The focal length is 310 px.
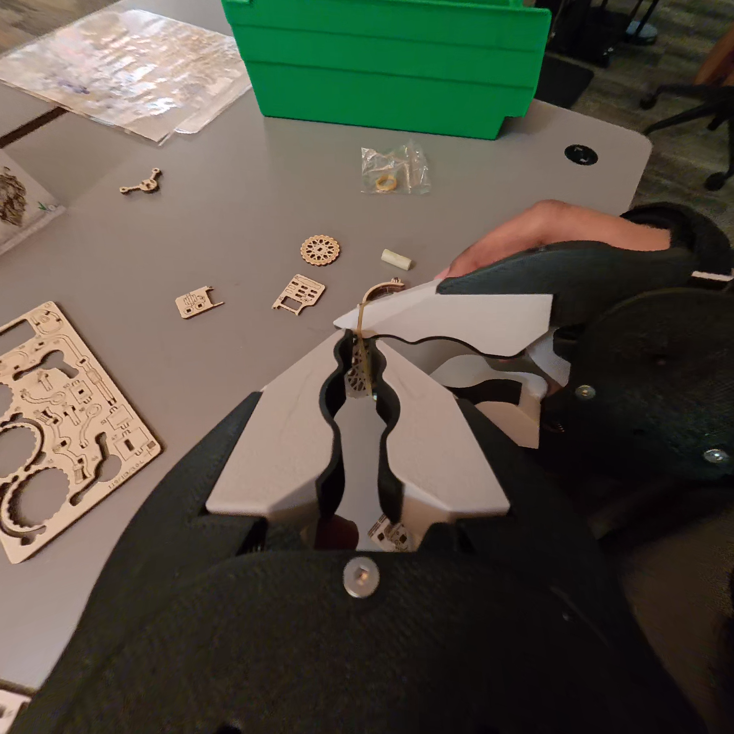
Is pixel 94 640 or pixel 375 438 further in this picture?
pixel 375 438

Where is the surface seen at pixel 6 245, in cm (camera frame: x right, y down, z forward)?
(-31.0, -10.4, 26.5)

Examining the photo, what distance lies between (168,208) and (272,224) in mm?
102

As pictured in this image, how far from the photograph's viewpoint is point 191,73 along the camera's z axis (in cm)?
38.4

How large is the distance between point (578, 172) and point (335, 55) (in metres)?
0.268

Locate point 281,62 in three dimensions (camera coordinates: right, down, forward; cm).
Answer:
(-8.2, -29.6, 29.9)

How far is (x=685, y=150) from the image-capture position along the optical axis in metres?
1.497

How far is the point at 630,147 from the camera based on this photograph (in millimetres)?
339

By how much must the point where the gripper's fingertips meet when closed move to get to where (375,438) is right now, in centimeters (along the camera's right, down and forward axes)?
(0.6, 6.3, 5.5)

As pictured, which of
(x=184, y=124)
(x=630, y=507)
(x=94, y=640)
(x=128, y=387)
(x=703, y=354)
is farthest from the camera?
(x=184, y=124)

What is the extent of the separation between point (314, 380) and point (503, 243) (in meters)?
0.102

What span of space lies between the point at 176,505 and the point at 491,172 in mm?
382

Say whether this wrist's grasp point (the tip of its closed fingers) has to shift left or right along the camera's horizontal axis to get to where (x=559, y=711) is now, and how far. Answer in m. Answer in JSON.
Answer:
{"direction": "right", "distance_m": 0.024}

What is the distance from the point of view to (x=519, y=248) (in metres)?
0.132

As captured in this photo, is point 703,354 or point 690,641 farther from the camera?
point 690,641

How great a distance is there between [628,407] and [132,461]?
0.853 ft

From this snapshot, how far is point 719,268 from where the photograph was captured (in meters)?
0.097

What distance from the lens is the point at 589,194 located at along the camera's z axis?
30.8cm

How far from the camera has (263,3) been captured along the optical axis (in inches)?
10.26

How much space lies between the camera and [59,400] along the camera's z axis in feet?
0.694

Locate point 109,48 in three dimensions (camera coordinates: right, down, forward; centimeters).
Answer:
(-33.7, -41.8, 40.4)

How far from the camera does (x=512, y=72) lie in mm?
280

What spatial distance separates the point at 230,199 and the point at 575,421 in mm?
331

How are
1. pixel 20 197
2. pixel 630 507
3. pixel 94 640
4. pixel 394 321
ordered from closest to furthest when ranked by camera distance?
pixel 94 640 → pixel 394 321 → pixel 630 507 → pixel 20 197

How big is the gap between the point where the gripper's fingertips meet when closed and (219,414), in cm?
12.7

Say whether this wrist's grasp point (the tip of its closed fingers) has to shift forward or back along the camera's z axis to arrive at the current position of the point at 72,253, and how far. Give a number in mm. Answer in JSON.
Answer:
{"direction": "forward", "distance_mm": 114}
